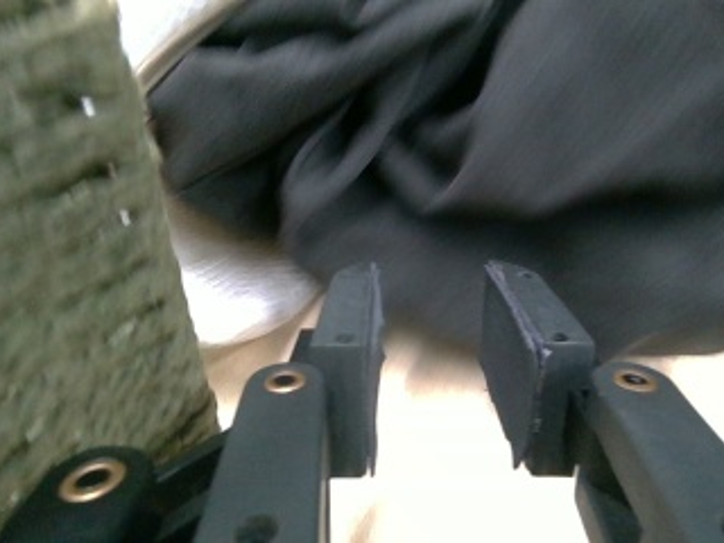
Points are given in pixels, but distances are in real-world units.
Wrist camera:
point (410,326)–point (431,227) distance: 39 millimeters
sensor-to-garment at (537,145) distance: 165 millimeters
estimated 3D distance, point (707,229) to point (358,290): 142 millimeters
